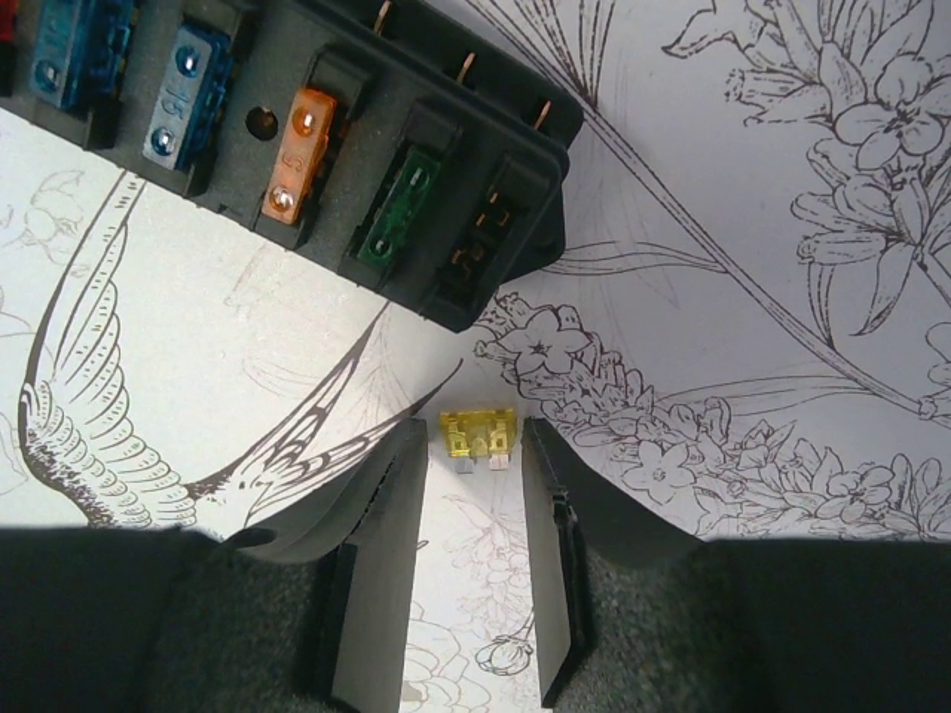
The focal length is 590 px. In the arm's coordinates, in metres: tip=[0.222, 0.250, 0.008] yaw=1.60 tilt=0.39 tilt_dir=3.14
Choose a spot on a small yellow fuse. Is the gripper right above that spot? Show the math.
Small yellow fuse: at (479, 435)
Going straight down, the gripper lands at: (457, 430)
Offset right in the picture ≈ 0.006 m
Offset up in the picture ≈ 0.000 m
Picture right, in the arm's axes = (cos(yaw), sin(yaw)) = (cos(1.60), sin(1.60)) = (-0.029, 1.000)
Picture up, in the arm's axes = (-sin(yaw), cos(yaw)) = (-1.000, -0.029)
Move = offset right · picture right + offset up · picture up = 0.006 · (-0.029, 1.000) + 0.000 · (-1.000, -0.029) = (0.000, 0.006) m
New position = tip + move = (0.222, 0.250) + (0.000, 0.006) = (0.222, 0.256) m
Length of the move = √(0.000² + 0.006²) = 0.006 m
Lined up (within 0.02 m)? 0.006 < 0.02, so yes
